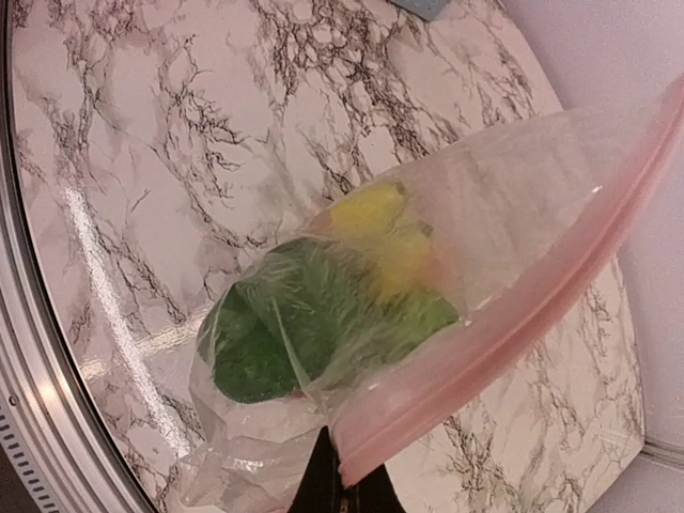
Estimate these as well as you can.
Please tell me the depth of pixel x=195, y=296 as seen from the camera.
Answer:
31.6 cm
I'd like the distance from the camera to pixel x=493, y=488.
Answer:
37.4 cm
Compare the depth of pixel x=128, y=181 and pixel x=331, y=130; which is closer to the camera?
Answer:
pixel x=128, y=181
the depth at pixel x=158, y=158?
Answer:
31.9 cm
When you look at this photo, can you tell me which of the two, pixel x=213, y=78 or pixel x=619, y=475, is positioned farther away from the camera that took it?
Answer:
pixel x=619, y=475
